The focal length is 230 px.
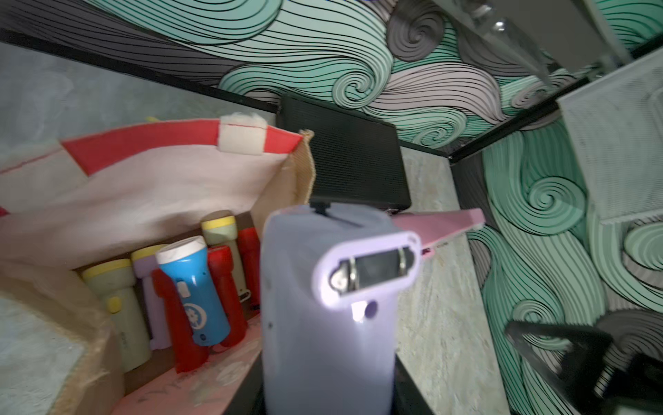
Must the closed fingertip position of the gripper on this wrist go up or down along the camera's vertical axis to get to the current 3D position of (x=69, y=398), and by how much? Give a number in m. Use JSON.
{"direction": "down", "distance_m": 0.047}

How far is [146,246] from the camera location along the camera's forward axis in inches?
12.24

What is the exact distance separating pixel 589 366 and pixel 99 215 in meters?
0.440

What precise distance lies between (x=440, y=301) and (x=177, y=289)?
567 millimetres

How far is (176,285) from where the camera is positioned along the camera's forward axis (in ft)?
0.841

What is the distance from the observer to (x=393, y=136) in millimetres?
565

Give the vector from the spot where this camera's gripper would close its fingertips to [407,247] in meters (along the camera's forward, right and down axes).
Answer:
(-0.037, 0.020, -0.042)

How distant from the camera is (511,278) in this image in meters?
0.669

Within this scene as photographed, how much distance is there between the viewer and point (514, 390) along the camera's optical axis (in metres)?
0.652

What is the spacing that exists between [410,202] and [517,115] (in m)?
0.431

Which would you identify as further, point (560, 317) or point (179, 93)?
point (560, 317)

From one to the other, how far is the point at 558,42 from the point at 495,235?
56.4 cm

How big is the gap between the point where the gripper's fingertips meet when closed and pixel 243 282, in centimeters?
28.7

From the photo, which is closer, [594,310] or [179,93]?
[179,93]

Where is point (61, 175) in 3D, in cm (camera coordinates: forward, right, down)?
(14.3, -16.4, -2.1)

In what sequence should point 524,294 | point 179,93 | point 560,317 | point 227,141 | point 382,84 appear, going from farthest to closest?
point 524,294, point 560,317, point 382,84, point 179,93, point 227,141

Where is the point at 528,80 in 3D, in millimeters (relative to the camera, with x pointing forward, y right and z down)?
(539, 468, -286)

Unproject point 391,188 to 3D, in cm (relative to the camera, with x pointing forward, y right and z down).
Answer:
(51.4, 14.3, -4.7)

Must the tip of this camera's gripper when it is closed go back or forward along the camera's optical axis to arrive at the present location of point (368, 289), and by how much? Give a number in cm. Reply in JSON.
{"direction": "back", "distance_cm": 4.1}

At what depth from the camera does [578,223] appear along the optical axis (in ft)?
1.809

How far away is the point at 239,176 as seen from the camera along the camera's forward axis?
0.264 meters

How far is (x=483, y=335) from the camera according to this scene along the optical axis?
622 millimetres

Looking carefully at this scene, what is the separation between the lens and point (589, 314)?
1.749 feet

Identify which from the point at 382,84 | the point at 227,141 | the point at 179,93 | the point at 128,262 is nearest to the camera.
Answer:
the point at 227,141

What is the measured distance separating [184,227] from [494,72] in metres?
0.673

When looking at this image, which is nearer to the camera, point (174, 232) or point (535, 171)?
point (174, 232)

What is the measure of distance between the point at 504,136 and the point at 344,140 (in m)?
0.524
